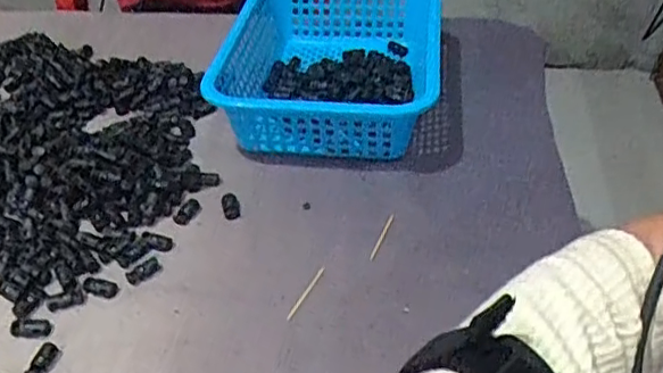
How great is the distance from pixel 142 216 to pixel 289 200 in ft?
0.430

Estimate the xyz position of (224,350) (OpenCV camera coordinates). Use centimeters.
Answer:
(-7.8, 12.0, 50.4)

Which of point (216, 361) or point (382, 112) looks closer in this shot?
point (216, 361)

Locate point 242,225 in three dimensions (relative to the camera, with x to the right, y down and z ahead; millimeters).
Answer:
(-78, 34, 601)

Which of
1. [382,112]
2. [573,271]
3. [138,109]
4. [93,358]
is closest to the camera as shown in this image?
[573,271]

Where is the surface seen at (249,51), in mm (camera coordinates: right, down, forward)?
(-92, -152, 770)

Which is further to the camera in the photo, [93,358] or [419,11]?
[419,11]

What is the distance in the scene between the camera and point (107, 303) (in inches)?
21.02

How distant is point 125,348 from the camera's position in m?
0.501

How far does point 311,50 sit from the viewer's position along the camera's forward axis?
0.848 meters

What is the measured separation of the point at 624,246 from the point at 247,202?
37.5cm

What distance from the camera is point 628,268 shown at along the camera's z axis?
297 millimetres

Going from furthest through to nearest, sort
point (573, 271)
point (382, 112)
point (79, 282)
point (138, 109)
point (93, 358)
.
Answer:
point (138, 109)
point (382, 112)
point (79, 282)
point (93, 358)
point (573, 271)

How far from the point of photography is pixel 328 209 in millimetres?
614

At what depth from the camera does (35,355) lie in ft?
1.617

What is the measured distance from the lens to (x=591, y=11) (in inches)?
66.84

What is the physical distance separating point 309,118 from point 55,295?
0.263 meters

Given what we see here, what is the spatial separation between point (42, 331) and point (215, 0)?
0.682m

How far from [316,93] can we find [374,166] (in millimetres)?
127

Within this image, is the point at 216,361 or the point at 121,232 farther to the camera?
the point at 121,232

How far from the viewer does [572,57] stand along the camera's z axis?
180.3cm

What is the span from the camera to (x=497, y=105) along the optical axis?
31.55 inches

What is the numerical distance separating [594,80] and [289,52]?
1229 mm
